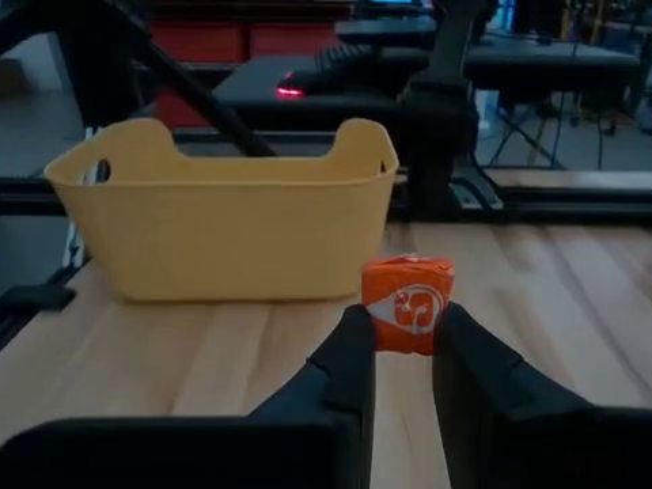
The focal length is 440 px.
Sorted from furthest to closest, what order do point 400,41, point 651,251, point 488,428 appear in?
point 400,41 → point 651,251 → point 488,428

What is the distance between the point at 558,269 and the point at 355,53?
0.696 meters

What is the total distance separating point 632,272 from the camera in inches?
16.59

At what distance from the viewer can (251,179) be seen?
49.6 cm

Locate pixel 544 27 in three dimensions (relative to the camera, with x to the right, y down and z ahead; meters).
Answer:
(0.506, -0.504, 0.991)

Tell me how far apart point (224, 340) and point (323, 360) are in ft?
0.960

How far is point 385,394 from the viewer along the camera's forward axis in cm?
29.8

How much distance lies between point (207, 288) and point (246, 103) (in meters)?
0.504

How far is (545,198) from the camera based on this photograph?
0.546 m

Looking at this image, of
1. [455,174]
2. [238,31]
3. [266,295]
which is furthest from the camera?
[238,31]

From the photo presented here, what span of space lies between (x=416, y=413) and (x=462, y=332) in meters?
0.223

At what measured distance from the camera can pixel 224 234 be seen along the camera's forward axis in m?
0.342

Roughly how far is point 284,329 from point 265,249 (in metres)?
0.067

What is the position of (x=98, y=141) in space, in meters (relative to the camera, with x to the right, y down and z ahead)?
(-0.207, -0.093, 0.411)

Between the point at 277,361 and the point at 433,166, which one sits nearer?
the point at 277,361

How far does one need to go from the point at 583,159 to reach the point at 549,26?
2269 mm

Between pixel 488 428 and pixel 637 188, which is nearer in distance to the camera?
pixel 488 428

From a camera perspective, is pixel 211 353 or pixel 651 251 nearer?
pixel 211 353

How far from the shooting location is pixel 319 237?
0.345 meters

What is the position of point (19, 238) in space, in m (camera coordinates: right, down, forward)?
(-0.336, -0.007, 0.498)

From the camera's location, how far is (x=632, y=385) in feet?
0.977

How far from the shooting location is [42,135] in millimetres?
2975

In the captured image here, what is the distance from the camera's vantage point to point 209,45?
220.3cm
